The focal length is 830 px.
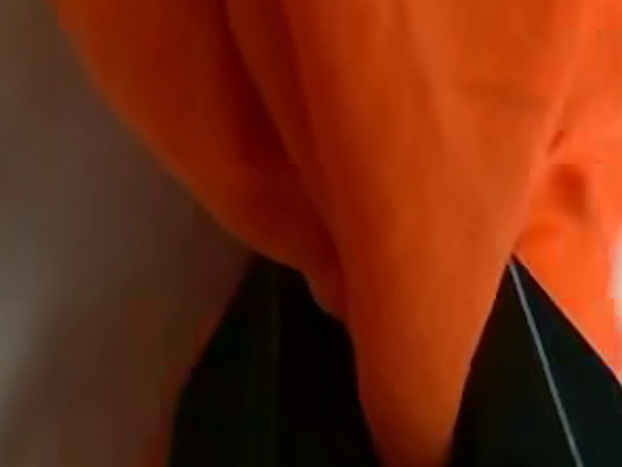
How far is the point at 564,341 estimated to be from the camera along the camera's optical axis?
6.4 centimetres

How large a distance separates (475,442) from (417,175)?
0.02 m

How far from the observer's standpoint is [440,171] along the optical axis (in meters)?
0.06

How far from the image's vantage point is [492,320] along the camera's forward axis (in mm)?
65

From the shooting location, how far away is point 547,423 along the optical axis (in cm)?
6.0

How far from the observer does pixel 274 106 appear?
61 mm

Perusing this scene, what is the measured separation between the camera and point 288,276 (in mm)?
63

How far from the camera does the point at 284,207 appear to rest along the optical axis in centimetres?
6.4

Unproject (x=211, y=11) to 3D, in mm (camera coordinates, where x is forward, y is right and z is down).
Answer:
(62, -8, -17)

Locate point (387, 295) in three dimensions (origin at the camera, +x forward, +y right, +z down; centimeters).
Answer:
(6.1, 0.6, 0.4)

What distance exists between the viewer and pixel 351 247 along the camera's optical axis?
6.1 cm

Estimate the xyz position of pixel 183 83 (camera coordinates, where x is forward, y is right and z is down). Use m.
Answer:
(0.063, -0.010, -0.012)

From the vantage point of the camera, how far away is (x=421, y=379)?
0.06 m
